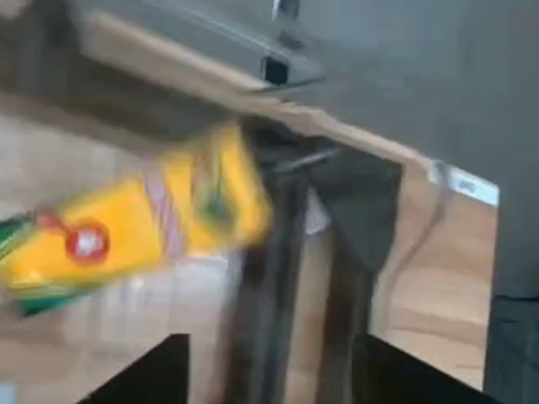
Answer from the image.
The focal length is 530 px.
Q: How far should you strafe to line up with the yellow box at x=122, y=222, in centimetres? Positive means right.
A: -4.8
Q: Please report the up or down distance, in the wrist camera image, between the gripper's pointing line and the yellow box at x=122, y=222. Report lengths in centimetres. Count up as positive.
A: 0.2
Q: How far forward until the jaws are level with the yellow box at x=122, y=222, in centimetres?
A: 9.3
